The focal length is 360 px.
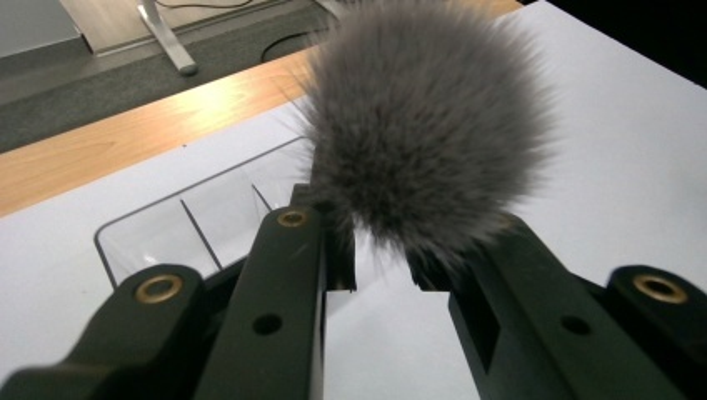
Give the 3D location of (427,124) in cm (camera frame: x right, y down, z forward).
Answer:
(1.5, -1.5, 7.1)

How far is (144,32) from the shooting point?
58.17 inches

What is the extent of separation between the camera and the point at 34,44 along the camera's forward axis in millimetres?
1380

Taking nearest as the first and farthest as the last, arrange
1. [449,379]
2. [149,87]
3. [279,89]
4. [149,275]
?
[149,275] < [449,379] < [279,89] < [149,87]

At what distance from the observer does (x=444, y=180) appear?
7.2cm

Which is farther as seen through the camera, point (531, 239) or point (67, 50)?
point (67, 50)

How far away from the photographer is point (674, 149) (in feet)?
1.324

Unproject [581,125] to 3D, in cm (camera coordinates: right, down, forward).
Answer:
(26.4, -8.5, 41.3)

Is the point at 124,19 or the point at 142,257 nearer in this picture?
the point at 142,257

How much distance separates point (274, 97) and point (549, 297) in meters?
0.409

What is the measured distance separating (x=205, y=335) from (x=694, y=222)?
44.9cm

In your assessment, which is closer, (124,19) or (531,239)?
(531,239)

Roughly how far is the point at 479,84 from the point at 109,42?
1.770 meters

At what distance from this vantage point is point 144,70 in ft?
4.555

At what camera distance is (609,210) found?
341 millimetres

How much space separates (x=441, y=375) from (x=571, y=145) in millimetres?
292

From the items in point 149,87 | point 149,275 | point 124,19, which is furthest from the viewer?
point 124,19

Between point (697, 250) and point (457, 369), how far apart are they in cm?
25.9

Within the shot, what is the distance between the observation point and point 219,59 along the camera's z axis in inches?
58.15

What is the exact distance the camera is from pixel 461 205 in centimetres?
7.2

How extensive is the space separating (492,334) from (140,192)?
31.9 cm

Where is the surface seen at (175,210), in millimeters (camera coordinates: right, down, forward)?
(-97, 6, 198)

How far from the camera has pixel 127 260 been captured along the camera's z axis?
0.194 meters
